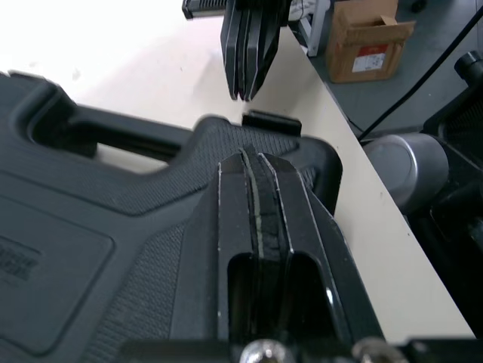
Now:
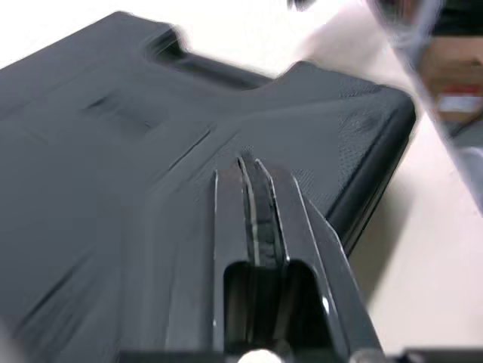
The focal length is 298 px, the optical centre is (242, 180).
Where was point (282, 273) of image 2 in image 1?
on the gripper
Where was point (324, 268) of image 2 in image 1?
on the gripper
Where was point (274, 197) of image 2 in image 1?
moved
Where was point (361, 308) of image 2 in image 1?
on the gripper
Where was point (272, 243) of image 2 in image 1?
on the gripper
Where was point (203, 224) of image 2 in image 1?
on the gripper
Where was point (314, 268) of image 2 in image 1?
on the gripper
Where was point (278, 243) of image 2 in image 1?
on the gripper
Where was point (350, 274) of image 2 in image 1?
on the gripper
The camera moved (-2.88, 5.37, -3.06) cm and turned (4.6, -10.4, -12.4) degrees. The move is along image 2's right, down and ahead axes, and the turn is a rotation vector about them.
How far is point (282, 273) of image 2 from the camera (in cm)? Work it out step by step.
Match in image 1: it moves with the camera, so can't triangulate
Depth: about 5.8 cm
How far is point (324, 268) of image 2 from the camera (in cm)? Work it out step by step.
Match in image 1: it moves with the camera, so can't triangulate
Depth: about 5.8 cm
